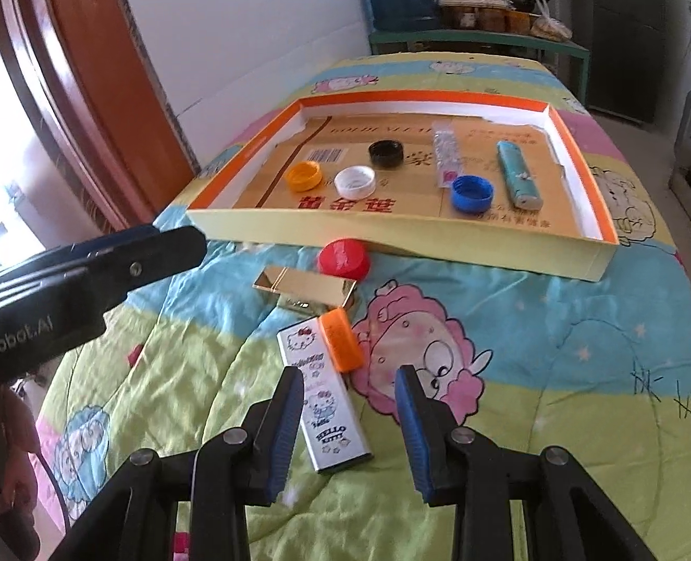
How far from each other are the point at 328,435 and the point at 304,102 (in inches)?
14.68

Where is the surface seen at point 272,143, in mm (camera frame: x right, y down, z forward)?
(-80, -149, 319)

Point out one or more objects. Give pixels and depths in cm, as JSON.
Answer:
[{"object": "Hello Kitty lighter", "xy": [323, 405], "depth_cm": 13.6}, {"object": "quilt-covered table", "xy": [537, 422], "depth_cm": 11.7}, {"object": "orange cap", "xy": [342, 339], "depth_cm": 15.1}]

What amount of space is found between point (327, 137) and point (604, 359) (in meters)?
0.318

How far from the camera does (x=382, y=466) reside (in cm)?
12.2

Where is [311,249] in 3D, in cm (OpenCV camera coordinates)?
(-2.3, -2.1, 21.6)

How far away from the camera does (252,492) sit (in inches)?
2.43

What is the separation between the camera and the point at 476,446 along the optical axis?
0.072 meters

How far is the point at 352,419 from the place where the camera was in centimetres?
13.0

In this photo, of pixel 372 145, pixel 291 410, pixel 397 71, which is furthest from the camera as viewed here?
pixel 397 71

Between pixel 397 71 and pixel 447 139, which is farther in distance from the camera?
pixel 397 71

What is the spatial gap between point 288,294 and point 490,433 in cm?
12.6

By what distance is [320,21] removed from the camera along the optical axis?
0.584 metres

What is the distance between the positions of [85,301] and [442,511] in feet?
0.484

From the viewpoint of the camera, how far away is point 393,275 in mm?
187

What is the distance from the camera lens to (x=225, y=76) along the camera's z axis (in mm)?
372

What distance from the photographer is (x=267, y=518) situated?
113 mm

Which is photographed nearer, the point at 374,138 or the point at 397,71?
the point at 374,138
